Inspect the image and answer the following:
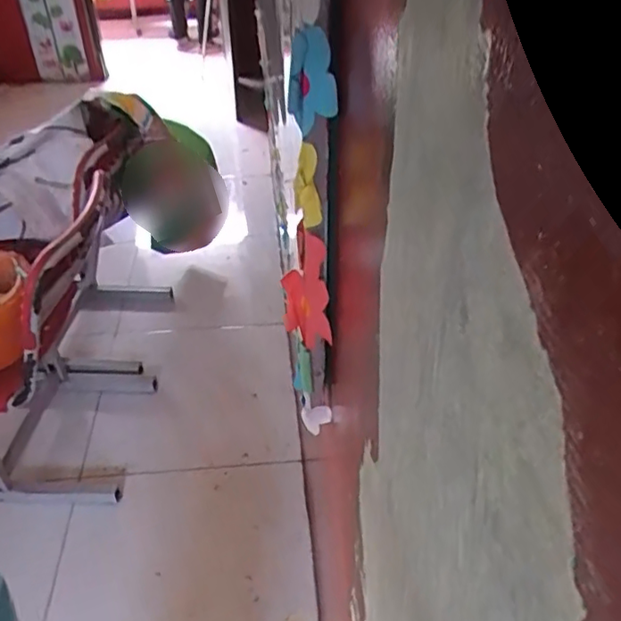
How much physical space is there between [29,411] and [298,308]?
1436mm

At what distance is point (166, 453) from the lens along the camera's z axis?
177.9 cm

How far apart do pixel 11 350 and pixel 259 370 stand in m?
0.861

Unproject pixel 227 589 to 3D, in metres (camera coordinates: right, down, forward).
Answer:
(-0.190, 0.634, 1.359)

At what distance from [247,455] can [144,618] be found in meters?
0.503

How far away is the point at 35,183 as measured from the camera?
1.556 metres

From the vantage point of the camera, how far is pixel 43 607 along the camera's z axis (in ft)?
4.325

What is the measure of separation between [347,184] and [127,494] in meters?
1.272

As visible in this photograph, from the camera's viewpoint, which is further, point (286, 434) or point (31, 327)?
point (286, 434)

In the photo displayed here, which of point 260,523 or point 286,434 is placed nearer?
point 260,523

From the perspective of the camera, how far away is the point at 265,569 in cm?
138.4

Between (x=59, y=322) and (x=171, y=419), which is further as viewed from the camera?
(x=171, y=419)

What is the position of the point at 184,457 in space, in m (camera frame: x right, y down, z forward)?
(-0.372, 0.433, 1.763)

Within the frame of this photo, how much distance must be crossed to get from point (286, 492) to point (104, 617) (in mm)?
500

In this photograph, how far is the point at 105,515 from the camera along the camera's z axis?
1.521m

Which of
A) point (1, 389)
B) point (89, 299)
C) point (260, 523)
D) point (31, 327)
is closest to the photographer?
point (31, 327)

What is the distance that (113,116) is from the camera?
1.736 m

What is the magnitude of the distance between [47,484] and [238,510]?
49.5 cm

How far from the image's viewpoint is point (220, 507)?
1.555 m

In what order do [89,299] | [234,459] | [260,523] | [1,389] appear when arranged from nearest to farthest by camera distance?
[1,389] < [260,523] < [234,459] < [89,299]

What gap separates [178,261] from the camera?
8.537 ft

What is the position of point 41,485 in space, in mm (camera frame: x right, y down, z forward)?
(-688, 448, 1529)

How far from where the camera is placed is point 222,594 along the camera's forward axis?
135.1 cm
